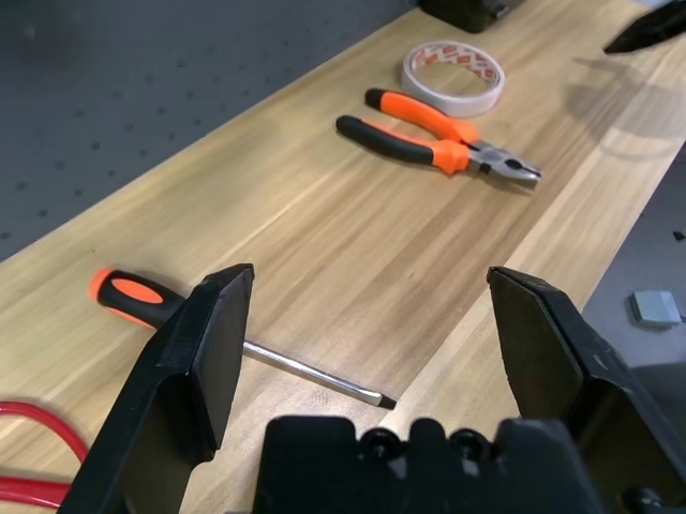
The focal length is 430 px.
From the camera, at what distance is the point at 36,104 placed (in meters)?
0.227

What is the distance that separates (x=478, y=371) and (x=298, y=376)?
99mm

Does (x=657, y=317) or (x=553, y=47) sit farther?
(x=657, y=317)

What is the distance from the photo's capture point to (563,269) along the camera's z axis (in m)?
0.270

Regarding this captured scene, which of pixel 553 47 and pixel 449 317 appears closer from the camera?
pixel 449 317

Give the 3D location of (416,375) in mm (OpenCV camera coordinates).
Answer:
(41, 65, 229)

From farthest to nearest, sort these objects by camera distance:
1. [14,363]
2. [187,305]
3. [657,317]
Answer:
[657,317] > [14,363] > [187,305]

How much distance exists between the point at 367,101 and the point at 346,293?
0.182 m

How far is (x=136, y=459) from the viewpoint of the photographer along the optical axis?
6.6 centimetres

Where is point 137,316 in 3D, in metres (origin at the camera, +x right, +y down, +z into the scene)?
(-0.112, 0.033, 0.230)

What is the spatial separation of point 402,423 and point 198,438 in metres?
0.148

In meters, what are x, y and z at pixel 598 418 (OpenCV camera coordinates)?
(0.047, 0.030, 0.077)

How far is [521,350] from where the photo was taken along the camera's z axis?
0.100 meters

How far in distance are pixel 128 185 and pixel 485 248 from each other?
252 mm

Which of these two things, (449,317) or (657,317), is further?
(657,317)

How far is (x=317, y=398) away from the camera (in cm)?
22.1

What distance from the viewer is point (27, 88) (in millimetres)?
219

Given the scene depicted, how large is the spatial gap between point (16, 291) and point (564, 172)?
382mm

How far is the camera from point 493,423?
0.215 meters

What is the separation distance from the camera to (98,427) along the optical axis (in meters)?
0.211

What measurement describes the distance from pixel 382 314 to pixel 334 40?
0.871ft

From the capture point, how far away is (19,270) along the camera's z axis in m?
0.260

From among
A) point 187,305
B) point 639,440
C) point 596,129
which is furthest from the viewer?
point 596,129
